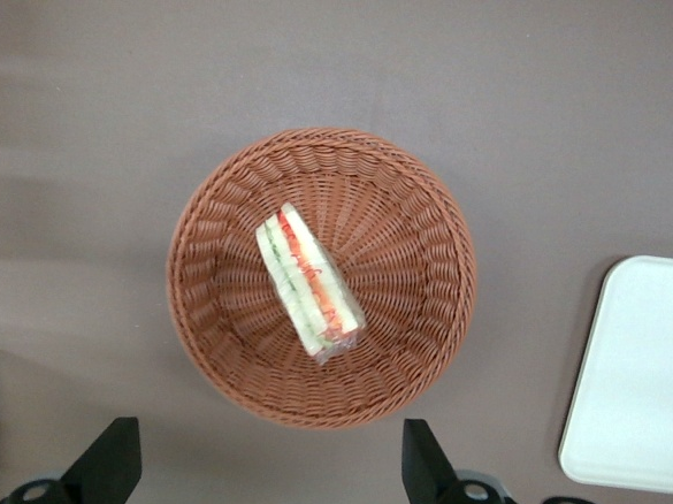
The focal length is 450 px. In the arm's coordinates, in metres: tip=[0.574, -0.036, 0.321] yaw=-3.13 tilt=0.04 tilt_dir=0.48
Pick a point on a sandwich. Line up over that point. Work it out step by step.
Sandwich: pixel (307, 282)
Going straight down, the gripper lands at: (299, 299)
Offset right in the image ≈ 0.006 m
Offset up in the image ≈ 0.013 m
Image right, in the arm's axes = (cos(yaw), sin(yaw)) = (cos(-3.13), sin(-3.13)) = (-1.000, -0.012)
Image up, in the arm's axes = (-sin(yaw), cos(yaw)) = (0.012, -1.000)
Move = offset right × image right + offset up × image up = 0.006 × (-1.000, -0.012) + 0.013 × (0.012, -1.000) = (-0.006, -0.013) m
Goal = tip + move = (0.574, -0.036) + (-0.006, -0.013) = (0.568, -0.049) m
Length of the move = √((-0.006)² + (-0.013)²) = 0.014 m
Lined up to begin with (within 0.02 m)? 0.014 < 0.02, so yes
